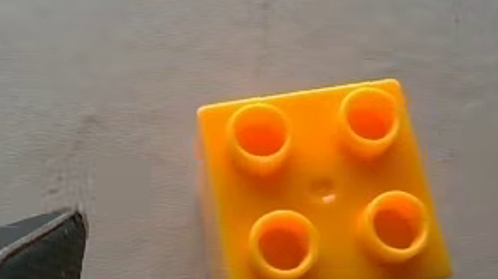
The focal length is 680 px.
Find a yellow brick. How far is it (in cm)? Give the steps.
Pixel: (322, 204)
Edges: (213, 225), (426, 181)
Size in pixels = sqrt((426 - 213)^2 + (225 - 181)^2) = 217 px
True size: about 3.0 cm
Depth = focal length * true size / size in pixels = 680 * 3.0 / 217 = 9.4 cm
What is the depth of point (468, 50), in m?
0.138
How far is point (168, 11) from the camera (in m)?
0.135
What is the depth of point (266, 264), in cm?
8.8
